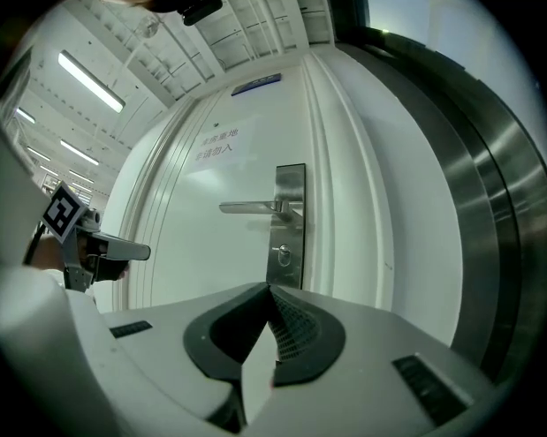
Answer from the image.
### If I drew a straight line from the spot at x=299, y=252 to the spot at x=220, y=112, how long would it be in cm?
roughly 73.1 centimetres

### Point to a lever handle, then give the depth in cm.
x=252, y=207, 22.9 centimetres

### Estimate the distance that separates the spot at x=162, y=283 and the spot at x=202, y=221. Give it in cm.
Looks like 26.7 centimetres.

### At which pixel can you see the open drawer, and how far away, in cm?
I'd need a view that shows the open drawer, and this one doesn't.

